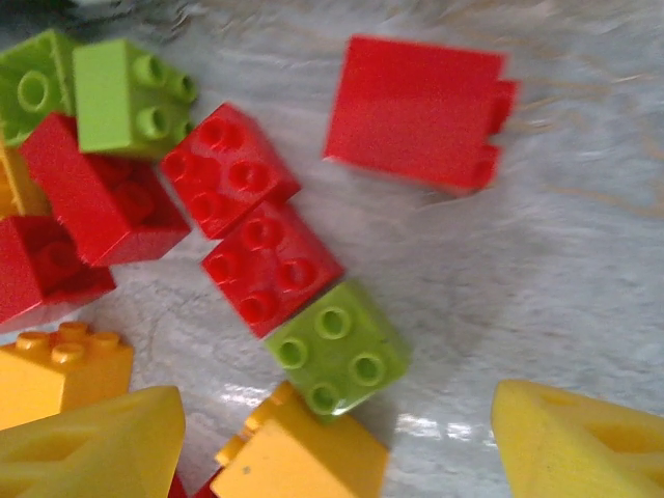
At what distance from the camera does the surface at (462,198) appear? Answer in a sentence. I'd say 0.126 m.
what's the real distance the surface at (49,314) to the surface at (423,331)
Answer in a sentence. I'd say 0.140 m.
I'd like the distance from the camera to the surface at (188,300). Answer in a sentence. The camera is 0.153 m from the surface at (188,300).
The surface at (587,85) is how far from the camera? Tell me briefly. About 0.115 m from the camera.
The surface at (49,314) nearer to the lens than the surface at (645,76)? no
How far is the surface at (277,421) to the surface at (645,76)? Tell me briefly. Around 0.140 m.
